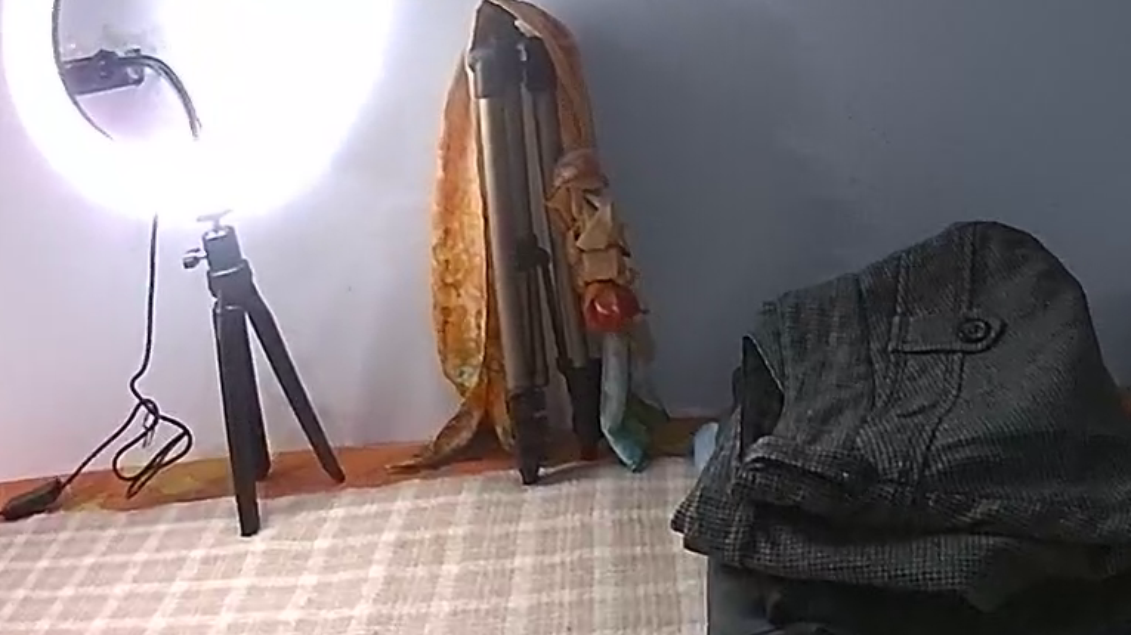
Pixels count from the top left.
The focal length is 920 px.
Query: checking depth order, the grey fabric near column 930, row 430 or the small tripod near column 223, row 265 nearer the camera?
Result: The grey fabric.
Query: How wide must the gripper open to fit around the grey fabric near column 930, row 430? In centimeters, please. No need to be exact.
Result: 22 centimeters.
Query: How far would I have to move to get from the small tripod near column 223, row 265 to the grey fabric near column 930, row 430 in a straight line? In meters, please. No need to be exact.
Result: 0.44 meters.
